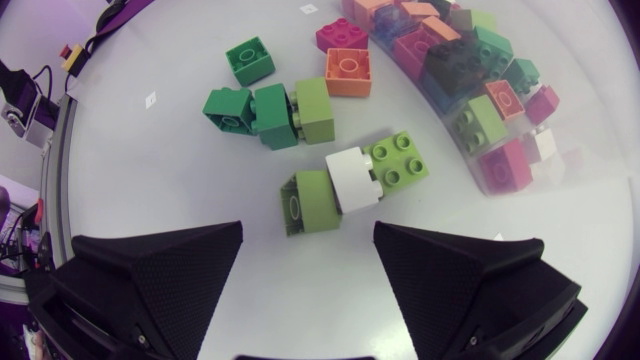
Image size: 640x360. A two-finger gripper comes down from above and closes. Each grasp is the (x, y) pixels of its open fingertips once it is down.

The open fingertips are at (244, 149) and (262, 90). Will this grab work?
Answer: Yes

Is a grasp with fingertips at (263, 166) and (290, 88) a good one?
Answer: Yes

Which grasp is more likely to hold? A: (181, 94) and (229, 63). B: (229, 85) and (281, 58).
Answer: B

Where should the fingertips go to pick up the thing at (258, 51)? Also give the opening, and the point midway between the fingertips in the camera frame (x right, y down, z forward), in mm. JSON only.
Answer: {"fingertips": [[225, 82], [281, 53]], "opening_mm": 54, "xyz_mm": [-50, -87, 177]}

